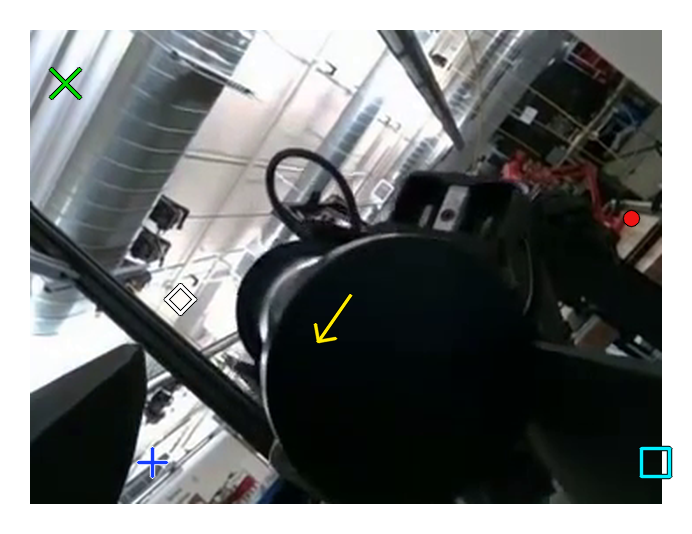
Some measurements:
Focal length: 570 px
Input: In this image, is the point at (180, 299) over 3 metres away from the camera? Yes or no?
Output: yes
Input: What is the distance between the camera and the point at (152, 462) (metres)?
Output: approximately 4.11 metres
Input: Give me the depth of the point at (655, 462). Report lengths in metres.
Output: approximately 0.08 metres
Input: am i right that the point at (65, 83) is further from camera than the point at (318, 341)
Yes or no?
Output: yes
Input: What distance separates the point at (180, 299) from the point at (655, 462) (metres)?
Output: approximately 4.58 metres
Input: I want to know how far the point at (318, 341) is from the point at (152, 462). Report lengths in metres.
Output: approximately 4.51 metres
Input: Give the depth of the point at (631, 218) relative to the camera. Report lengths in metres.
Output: approximately 2.20 metres
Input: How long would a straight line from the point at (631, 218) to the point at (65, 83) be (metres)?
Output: approximately 2.25 metres
